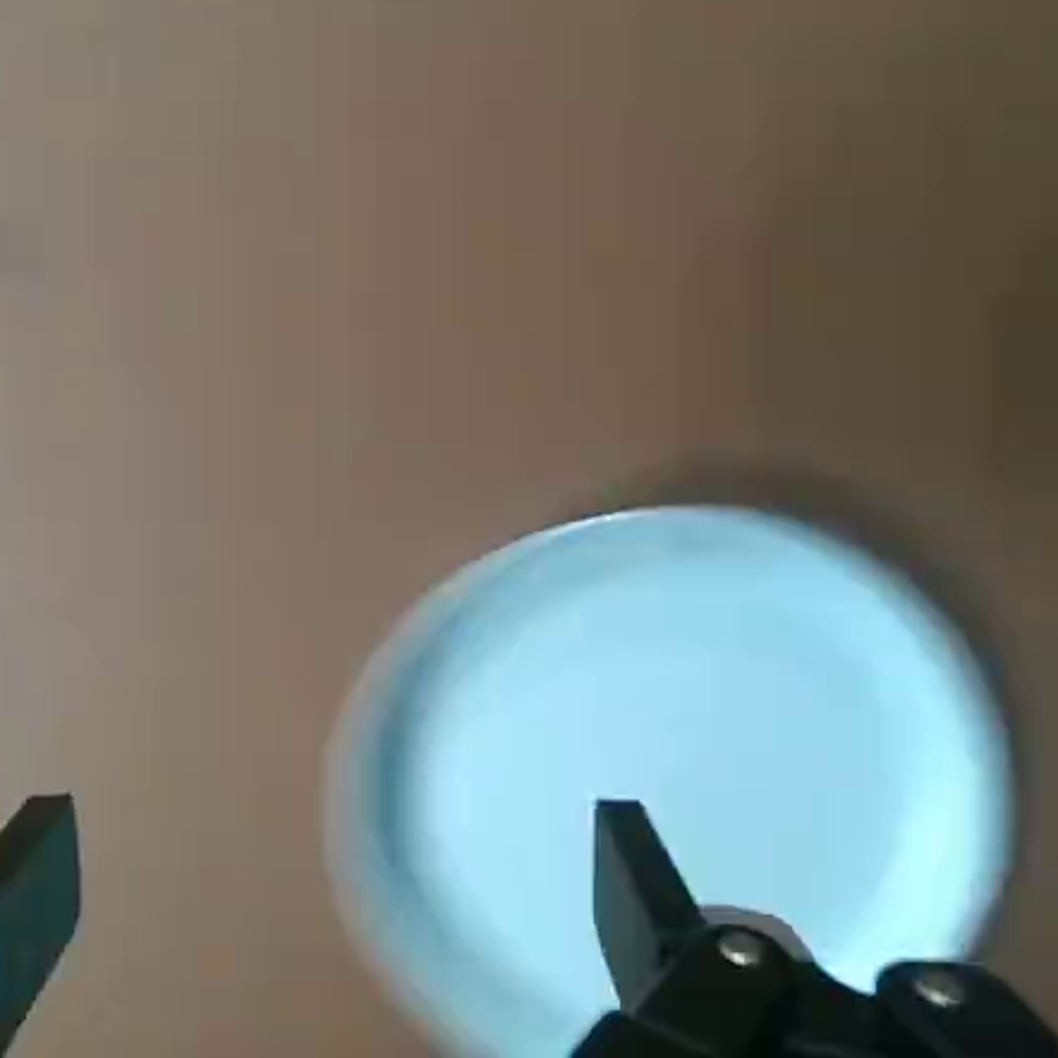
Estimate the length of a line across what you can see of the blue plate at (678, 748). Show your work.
Actual size ≈ 21.1 cm
Edges: (327, 843), (995, 693)
Size in pixels = √((995 − 327)² + (843 − 693)²) = 685 px
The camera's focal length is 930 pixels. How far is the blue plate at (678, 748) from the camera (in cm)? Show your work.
Depth = focal length × actual size ÷ size in pixels = 930 × 21.1 ÷ 685 = 28.6 cm
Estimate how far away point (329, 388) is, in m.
0.283
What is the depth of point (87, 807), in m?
0.308
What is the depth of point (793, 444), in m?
0.272
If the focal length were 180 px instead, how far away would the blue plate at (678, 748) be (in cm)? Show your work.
Depth = focal length × actual size ÷ size in pixels = 180 × 21.1 ÷ 685 = 5.5 cm
